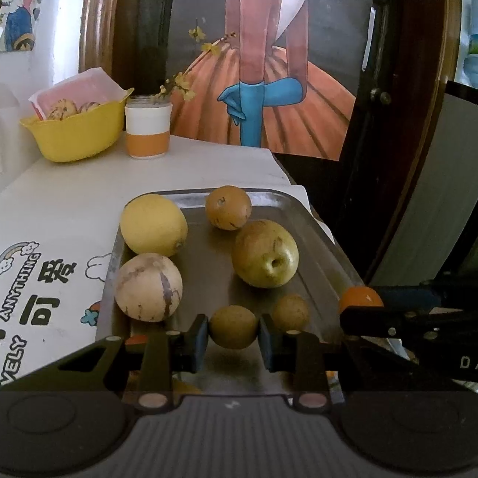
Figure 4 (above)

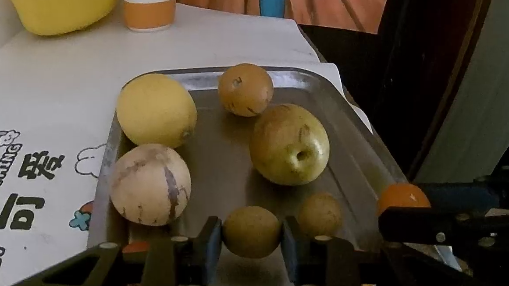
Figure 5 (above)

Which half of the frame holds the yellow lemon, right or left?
left

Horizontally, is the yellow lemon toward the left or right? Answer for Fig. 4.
left

